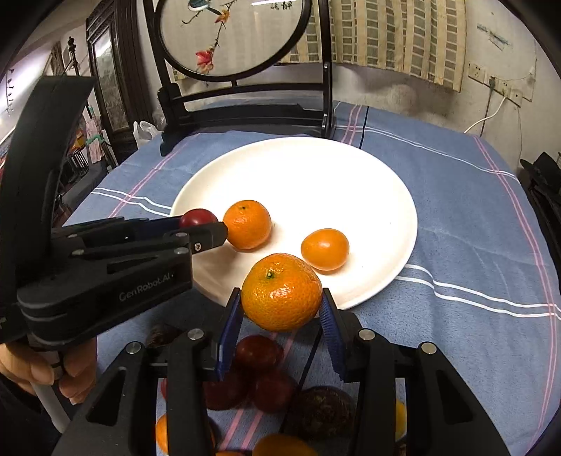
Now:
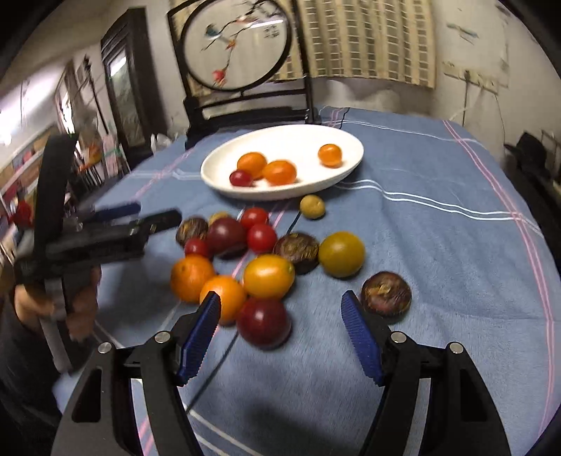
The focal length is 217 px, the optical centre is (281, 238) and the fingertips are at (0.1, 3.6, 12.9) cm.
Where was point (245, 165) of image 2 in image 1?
[237, 230]
